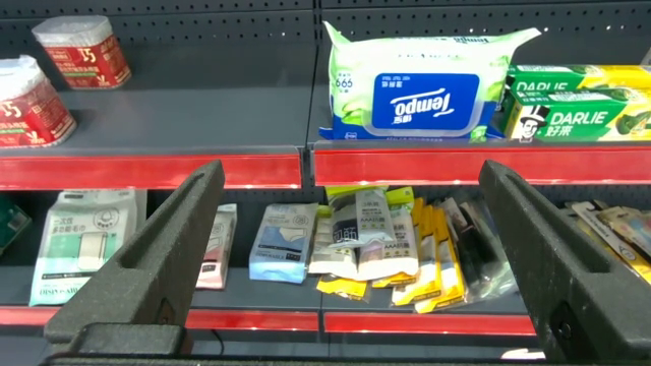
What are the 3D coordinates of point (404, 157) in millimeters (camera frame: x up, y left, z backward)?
(24, -81, -341)

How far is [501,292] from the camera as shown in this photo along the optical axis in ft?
2.06

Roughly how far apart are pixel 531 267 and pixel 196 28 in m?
0.61

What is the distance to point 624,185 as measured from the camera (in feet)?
2.46

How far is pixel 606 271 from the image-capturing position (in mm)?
79

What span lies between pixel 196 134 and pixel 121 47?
33.0 centimetres

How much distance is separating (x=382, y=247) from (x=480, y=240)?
20.1cm

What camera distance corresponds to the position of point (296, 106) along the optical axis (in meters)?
0.43

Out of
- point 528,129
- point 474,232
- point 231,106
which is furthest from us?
point 474,232

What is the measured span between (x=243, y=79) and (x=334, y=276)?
1.368 feet

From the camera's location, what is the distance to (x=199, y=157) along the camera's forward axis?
0.36 m

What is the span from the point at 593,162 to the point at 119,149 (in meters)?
0.51

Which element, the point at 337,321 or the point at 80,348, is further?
the point at 337,321

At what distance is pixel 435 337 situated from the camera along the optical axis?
752 mm

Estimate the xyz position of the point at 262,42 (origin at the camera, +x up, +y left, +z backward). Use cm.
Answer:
(23.5, 10.2, -57.2)

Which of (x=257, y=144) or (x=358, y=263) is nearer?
(x=257, y=144)

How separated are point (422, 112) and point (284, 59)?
0.29m

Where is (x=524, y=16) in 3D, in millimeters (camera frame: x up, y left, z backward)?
(259, -317, -531)

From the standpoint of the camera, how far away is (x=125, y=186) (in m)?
0.39

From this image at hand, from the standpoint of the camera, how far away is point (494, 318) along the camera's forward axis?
62.0 cm

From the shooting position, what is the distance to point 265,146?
1.185 feet

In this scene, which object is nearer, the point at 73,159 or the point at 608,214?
the point at 73,159

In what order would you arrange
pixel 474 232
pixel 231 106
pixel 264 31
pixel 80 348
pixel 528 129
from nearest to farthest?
pixel 80 348 → pixel 528 129 → pixel 231 106 → pixel 264 31 → pixel 474 232
